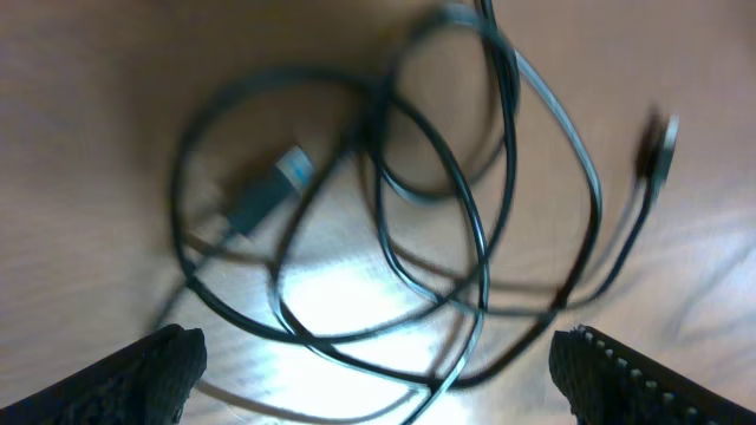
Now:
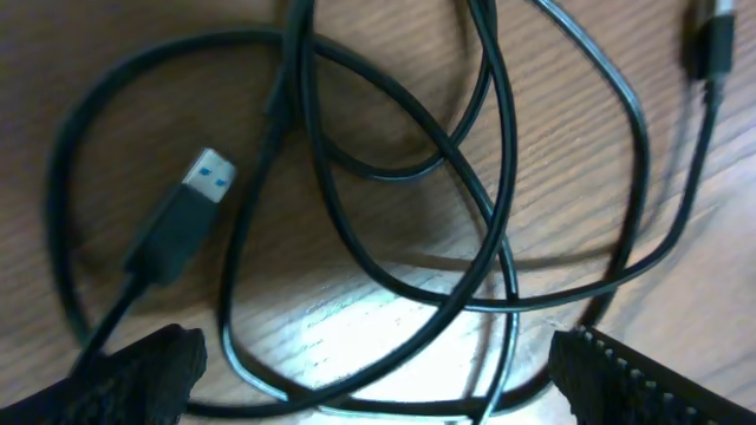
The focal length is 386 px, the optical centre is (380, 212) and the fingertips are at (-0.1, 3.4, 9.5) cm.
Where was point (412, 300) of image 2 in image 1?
[410, 289]
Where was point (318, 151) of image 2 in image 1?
[374, 169]
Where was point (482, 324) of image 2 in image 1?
[455, 319]
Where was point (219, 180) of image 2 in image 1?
[299, 170]
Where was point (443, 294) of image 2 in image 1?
[433, 291]
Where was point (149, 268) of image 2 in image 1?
[238, 223]
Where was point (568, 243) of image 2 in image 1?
[529, 277]
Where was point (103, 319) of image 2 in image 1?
[197, 257]
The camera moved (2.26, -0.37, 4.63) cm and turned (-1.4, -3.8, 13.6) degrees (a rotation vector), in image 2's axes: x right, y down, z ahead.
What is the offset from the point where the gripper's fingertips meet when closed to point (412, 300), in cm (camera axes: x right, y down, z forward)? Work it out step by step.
Match in image 1: (410, 289)
Lens distortion: small
With the camera's turn undone = (410, 289) rotated by (1.4, 3.8, -13.6) degrees = (452, 268)
Parallax in x = 452 - 412 = 40 px
Pixels from centre = 452 - 380 = 72 px
Depth = (focal length * move right - pixels from centre * move ahead) / parallax = (386 * 2.26 - 72 * 4.63) / 40 = (872.36 - 333.36) / 40 = 539 / 40 = 13.5 cm
Right of the camera = (x - centre x) * depth / focal length = (412 - 380) * 13.5 / 386 = 1.1 cm
Down from the camera = (y - centre y) * depth / focal length = (300 - 212) * 13.5 / 386 = 3.1 cm
Offset = (right, down, depth) - fingertips = (1.1, 3.1, 13.5) - (-0.1, 3.4, 9.5) = (1.2, -0.3, 4.0) cm
Would the fingertips close on that exact spot? no
